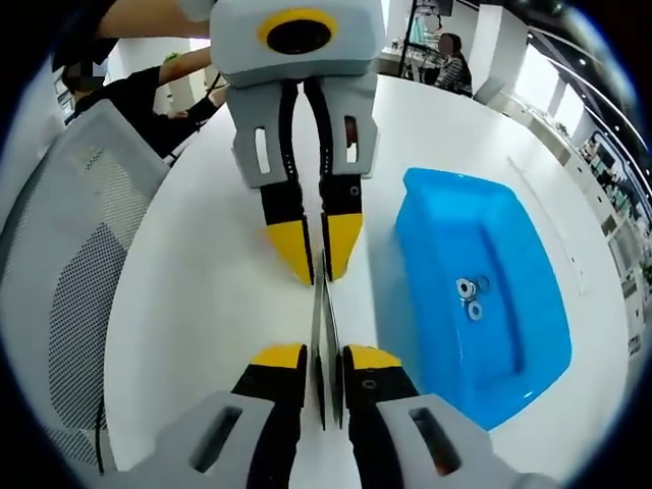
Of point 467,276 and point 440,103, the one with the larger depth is point 440,103.
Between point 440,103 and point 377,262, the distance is 52.3cm.
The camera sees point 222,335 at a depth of 12.1cm.
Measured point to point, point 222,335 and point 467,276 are 18.7cm apart.
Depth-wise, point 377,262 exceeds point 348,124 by 5.3cm.
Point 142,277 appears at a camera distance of 13.7cm.
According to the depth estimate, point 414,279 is 13.8cm from the camera.
